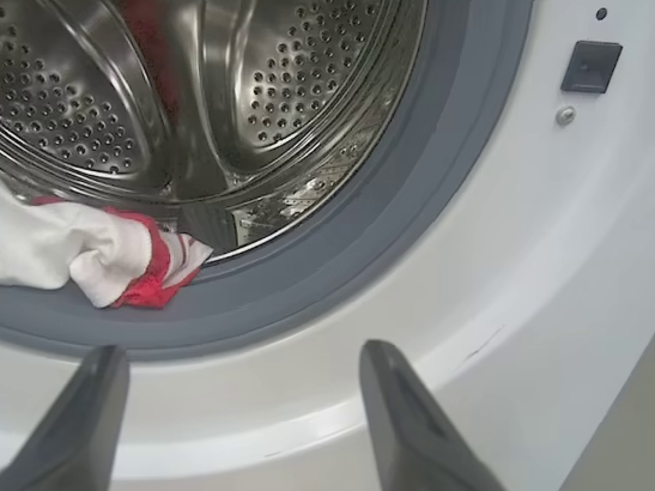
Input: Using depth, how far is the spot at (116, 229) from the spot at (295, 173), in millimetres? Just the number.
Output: 108
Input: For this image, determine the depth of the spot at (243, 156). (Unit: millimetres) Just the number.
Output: 351
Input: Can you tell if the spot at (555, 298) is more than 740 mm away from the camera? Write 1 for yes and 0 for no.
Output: 0
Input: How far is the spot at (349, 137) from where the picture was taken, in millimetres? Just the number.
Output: 327
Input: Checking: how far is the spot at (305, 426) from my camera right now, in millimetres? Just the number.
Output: 362
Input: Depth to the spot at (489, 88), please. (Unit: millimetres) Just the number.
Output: 270
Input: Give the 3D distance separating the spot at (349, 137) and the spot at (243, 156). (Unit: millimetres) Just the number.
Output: 66
